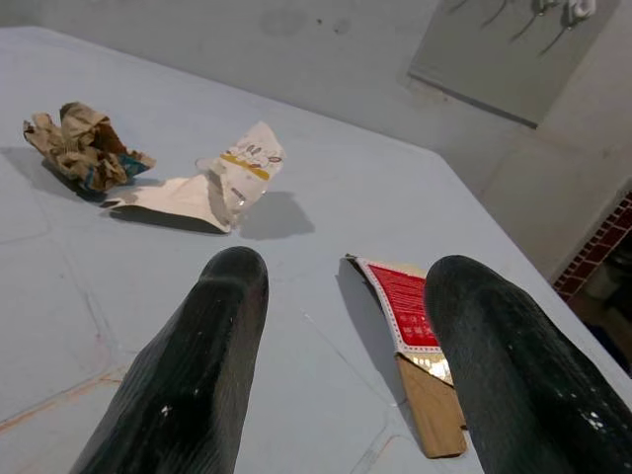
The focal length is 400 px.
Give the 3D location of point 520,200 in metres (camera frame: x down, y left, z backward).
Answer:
(-0.077, -0.452, -0.899)

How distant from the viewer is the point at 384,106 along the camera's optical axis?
83.8cm

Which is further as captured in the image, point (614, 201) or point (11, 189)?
point (614, 201)

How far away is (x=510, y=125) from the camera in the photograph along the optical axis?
0.836 m

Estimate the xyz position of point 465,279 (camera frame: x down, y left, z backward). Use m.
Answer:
(0.010, -0.032, -0.087)

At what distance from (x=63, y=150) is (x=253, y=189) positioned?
0.445 ft

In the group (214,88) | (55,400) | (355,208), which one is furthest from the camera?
(214,88)

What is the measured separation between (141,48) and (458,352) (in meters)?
0.940

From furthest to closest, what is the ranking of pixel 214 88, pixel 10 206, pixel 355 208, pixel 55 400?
pixel 214 88
pixel 355 208
pixel 10 206
pixel 55 400

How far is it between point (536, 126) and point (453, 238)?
521mm

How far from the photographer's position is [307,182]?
0.465 metres

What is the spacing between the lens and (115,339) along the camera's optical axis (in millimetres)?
201

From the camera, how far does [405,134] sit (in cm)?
85.2

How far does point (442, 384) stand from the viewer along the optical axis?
23.5cm

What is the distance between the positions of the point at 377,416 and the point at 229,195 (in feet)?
0.620

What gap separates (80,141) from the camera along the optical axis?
0.283 meters

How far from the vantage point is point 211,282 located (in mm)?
79

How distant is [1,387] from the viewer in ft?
0.539

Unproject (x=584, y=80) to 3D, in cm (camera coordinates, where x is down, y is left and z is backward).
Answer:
(-31.2, -53.2, -80.4)

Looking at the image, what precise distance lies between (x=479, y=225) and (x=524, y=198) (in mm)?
431

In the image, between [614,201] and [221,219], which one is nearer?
[221,219]

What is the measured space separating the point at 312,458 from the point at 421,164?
668 millimetres

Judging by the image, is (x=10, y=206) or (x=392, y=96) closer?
(x=10, y=206)
